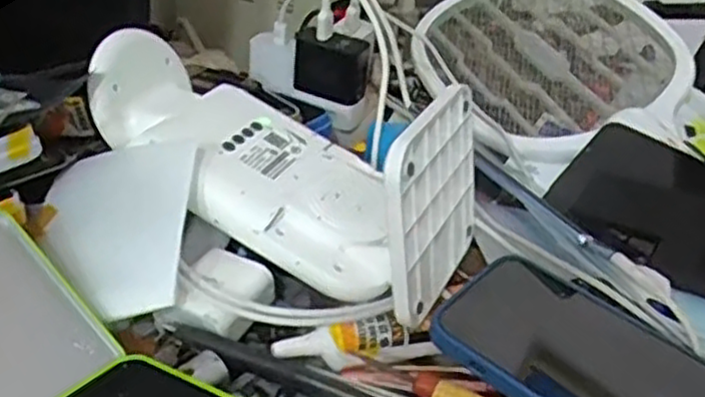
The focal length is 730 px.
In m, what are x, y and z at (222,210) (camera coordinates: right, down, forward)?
(-0.064, 0.006, 0.364)

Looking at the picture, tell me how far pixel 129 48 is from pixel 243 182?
0.105 metres

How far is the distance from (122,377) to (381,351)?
11.7 cm

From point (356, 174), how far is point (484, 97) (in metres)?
0.187

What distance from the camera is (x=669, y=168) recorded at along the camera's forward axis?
0.443 meters

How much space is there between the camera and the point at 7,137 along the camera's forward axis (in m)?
0.339

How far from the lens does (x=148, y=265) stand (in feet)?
1.118

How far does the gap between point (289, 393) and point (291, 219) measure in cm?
8.5

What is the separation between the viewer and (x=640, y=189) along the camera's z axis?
447mm

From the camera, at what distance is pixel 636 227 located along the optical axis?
43.5 centimetres

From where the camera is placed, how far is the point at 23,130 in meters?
0.346

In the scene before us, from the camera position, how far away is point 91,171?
37.9cm

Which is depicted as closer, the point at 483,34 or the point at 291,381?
the point at 291,381

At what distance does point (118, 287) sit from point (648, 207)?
0.995 feet

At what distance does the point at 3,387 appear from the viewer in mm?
299

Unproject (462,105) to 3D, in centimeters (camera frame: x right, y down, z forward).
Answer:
(5.5, -4.6, 36.8)

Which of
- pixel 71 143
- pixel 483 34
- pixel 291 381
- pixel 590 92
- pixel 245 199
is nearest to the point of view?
pixel 291 381

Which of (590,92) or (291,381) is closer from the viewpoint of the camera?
(291,381)

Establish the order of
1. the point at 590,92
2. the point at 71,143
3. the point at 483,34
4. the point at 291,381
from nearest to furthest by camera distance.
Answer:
the point at 291,381, the point at 71,143, the point at 590,92, the point at 483,34

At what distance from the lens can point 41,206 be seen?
1.225ft

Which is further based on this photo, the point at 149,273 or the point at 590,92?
the point at 590,92

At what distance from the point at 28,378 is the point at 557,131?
0.366 metres

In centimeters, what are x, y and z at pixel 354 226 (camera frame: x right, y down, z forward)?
(0.1, 1.4, 37.3)
